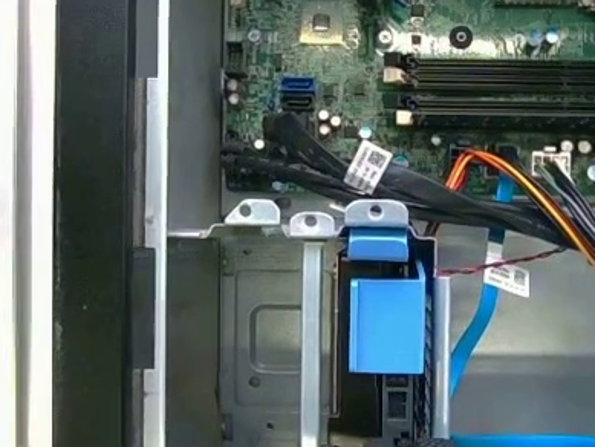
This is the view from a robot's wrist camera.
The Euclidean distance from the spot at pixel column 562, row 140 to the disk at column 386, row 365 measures 7 in.
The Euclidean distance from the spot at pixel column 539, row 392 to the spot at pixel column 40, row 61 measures 13 in.
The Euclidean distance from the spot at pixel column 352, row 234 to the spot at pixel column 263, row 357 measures 7 in.
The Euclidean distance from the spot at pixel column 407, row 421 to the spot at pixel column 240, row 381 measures 7 in.
